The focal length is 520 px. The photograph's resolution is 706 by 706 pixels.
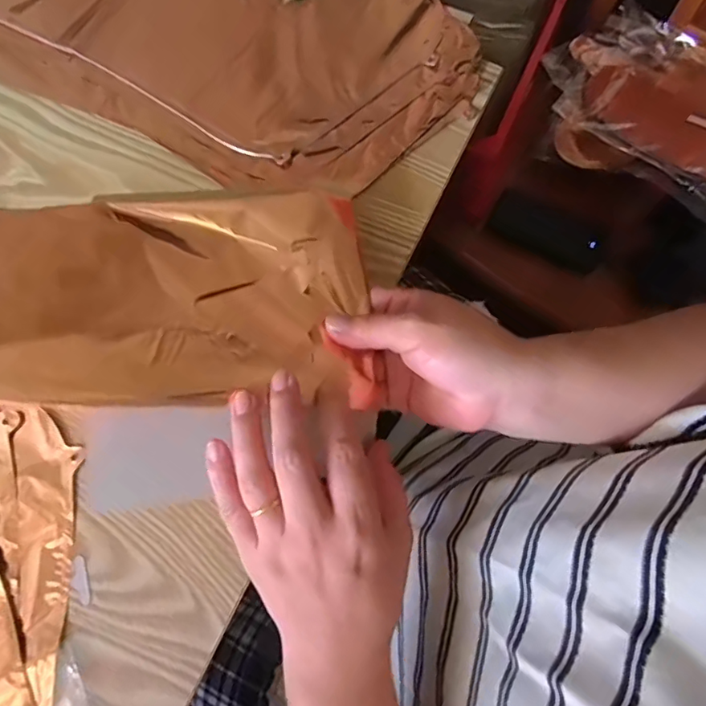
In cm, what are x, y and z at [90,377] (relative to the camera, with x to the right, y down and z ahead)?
(-13.4, 1.2, 25.9)

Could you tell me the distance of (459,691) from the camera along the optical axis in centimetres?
30.2

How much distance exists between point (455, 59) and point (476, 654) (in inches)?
16.58

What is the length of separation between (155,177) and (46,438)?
20.3 cm

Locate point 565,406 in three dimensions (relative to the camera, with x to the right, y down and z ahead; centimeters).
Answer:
(11.5, 2.8, 29.1)

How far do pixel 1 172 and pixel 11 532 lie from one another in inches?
10.59

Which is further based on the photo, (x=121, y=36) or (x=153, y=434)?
(x=121, y=36)

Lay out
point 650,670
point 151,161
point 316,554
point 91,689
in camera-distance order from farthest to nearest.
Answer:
1. point 151,161
2. point 91,689
3. point 316,554
4. point 650,670

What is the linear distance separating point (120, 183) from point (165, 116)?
0.069 meters

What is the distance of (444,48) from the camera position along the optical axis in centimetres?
41.9

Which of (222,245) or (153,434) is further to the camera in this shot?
(153,434)

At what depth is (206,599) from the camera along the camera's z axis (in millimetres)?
316

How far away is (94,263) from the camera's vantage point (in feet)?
0.910

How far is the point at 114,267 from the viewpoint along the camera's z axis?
28.0 cm

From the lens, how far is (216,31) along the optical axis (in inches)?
16.72

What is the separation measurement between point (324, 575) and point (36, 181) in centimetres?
35.6

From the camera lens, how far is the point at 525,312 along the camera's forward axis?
72.4cm

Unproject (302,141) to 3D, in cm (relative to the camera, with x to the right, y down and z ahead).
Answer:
(-4.0, -16.6, 39.3)

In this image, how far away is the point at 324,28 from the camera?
420 mm

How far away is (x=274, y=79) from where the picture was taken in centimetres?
40.9

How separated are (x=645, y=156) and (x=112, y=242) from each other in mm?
681

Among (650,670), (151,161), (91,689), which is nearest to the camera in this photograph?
(650,670)
